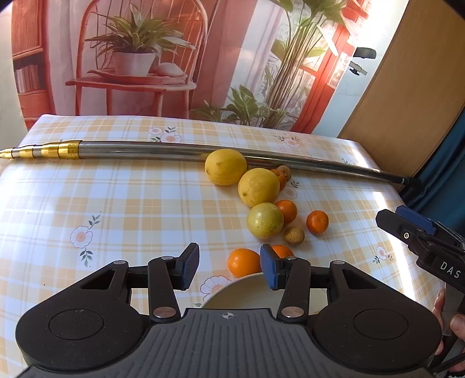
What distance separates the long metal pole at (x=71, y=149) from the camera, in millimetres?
271
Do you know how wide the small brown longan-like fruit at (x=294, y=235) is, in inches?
1.0
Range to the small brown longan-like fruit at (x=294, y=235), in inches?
11.0
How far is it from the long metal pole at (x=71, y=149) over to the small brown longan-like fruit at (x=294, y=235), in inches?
14.1
